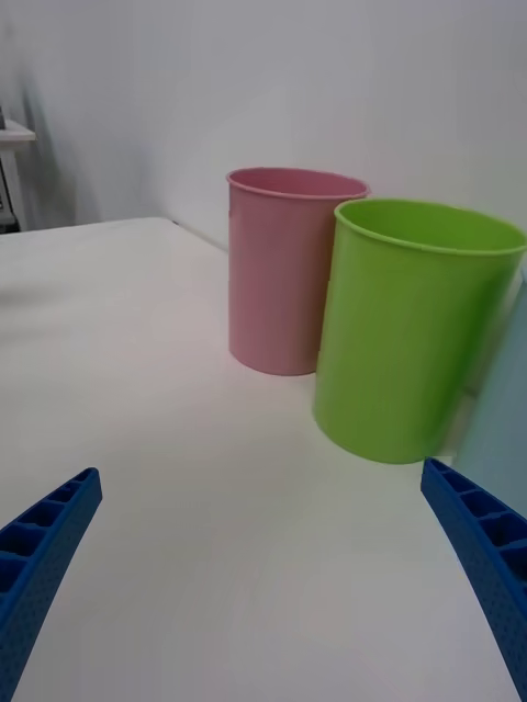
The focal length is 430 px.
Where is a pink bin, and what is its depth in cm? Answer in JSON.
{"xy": [287, 272], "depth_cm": 47.9}
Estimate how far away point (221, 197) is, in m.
0.885
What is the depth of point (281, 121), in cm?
67.9
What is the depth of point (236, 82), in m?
0.741
